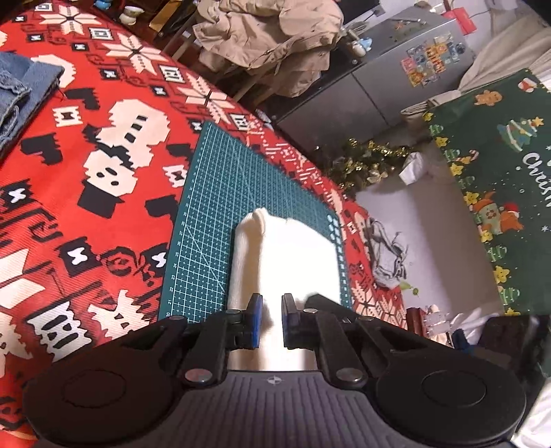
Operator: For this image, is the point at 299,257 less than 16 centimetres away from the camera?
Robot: Nope
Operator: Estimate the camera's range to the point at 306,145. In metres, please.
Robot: 1.691 metres
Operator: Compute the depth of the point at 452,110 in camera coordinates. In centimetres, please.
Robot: 101.9 centimetres
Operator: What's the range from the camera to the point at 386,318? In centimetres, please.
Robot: 49.3 centimetres
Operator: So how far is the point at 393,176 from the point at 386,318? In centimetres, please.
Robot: 123.6 centimetres
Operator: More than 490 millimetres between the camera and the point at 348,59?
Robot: Yep
